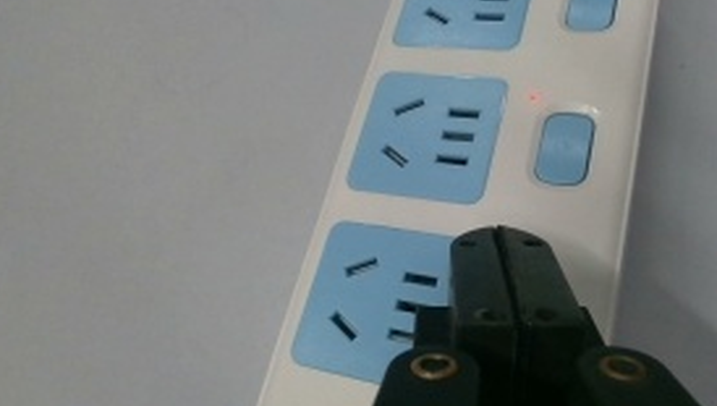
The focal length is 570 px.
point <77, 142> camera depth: 229 mm
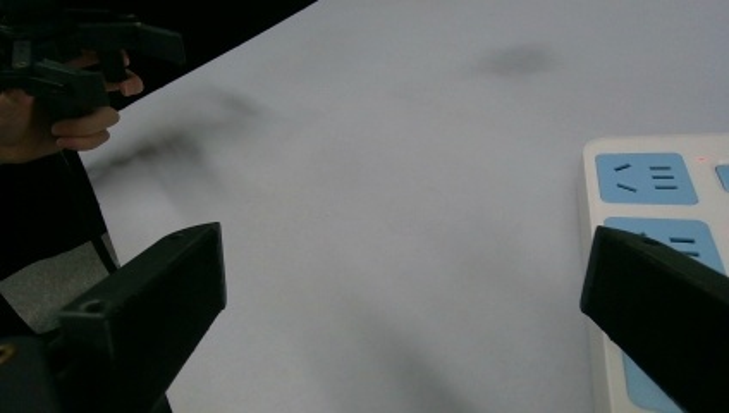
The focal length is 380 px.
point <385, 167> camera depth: 270 mm
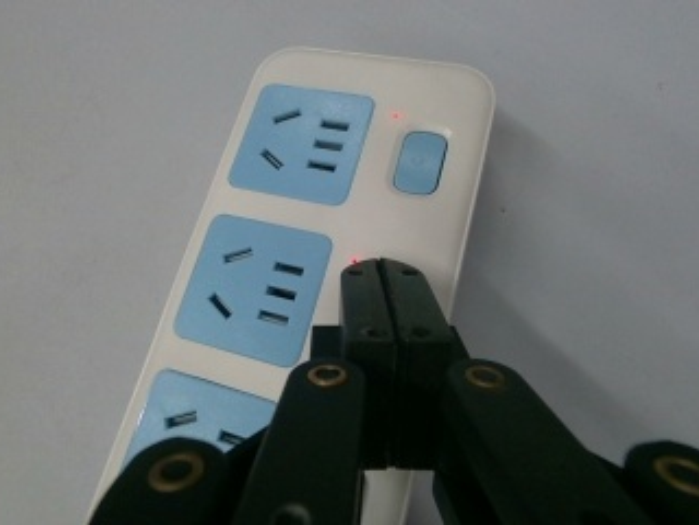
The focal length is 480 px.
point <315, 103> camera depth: 132 mm
